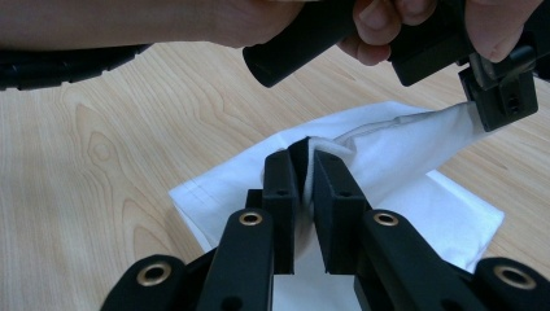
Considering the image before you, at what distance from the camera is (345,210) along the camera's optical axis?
7.6cm

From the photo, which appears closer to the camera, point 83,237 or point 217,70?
point 83,237

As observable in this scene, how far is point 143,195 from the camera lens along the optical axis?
22.3 cm

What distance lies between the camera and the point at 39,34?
0.078 m

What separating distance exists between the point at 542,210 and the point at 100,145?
0.377 metres

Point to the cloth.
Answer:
(389, 195)

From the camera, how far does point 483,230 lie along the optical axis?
195mm

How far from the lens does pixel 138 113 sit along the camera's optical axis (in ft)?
0.960

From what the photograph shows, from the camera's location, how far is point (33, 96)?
31.0 centimetres

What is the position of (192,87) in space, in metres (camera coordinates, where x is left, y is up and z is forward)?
(0.094, 0.080, 0.326)

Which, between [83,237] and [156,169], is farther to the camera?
[156,169]

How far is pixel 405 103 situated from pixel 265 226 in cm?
29.5

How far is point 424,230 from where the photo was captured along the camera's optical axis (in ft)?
0.639

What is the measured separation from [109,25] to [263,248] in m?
0.077

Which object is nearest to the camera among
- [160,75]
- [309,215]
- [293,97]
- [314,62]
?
[309,215]

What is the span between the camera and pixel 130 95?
0.315 meters

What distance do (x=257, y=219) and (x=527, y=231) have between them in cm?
23.7

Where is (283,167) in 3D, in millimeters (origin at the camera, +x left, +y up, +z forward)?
(-3, -4, 96)
